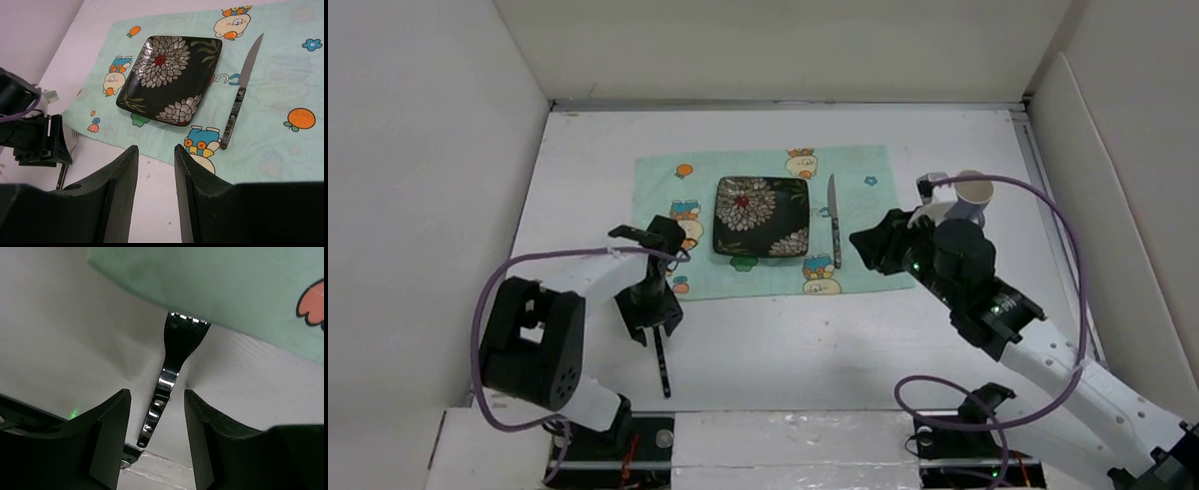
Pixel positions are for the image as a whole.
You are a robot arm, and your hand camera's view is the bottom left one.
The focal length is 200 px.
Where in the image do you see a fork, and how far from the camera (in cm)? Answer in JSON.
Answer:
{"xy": [172, 364], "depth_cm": 13.4}

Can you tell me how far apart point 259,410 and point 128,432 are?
0.139 m

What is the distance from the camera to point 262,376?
129 millimetres

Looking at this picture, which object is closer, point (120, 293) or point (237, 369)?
point (120, 293)

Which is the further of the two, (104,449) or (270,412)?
(270,412)

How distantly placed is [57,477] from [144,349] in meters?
0.089

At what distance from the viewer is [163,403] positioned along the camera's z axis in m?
0.166

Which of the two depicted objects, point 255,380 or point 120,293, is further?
point 255,380

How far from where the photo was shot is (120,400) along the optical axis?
12.0 centimetres

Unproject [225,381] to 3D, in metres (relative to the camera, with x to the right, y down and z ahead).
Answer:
(0.044, 0.007, 0.138)

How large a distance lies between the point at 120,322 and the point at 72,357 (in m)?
0.056

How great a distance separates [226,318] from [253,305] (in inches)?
0.54

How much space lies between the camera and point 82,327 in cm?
12.7

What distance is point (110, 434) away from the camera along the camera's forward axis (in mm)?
98

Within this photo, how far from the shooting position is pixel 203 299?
0.098 m

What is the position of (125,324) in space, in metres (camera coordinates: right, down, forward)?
(-0.023, -0.028, 0.119)

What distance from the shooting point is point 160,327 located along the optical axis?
0.116m

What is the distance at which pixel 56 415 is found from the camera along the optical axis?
227mm
